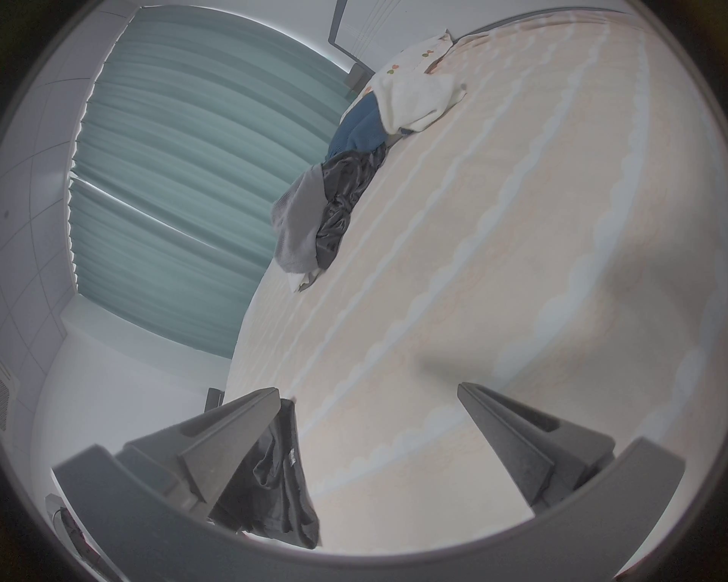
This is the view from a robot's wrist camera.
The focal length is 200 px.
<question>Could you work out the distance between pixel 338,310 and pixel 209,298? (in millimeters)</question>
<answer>2162 mm or so.</answer>
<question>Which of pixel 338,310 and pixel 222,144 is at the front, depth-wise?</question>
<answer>Pixel 338,310 is closer.</answer>
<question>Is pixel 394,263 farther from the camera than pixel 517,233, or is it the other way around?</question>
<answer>Pixel 394,263, I'd say.</answer>
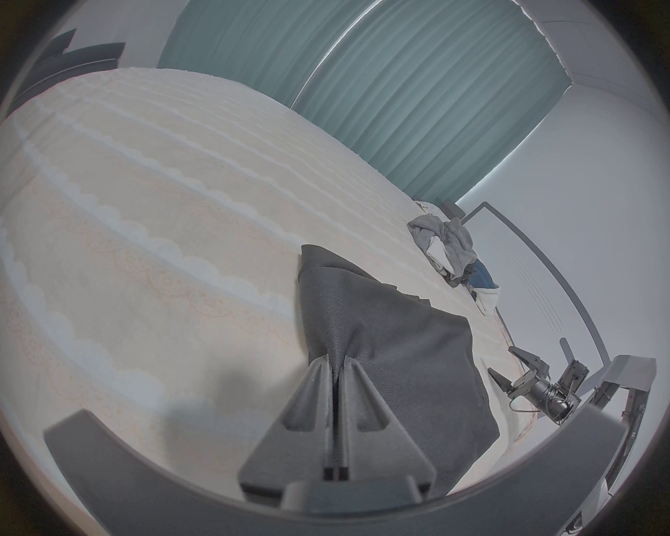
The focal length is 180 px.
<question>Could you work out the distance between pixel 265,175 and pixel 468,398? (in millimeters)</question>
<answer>380 mm or so.</answer>
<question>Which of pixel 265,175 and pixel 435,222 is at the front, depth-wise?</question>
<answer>Pixel 265,175 is closer.</answer>
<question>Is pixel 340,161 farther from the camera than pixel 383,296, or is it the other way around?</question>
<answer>Pixel 340,161, I'd say.</answer>
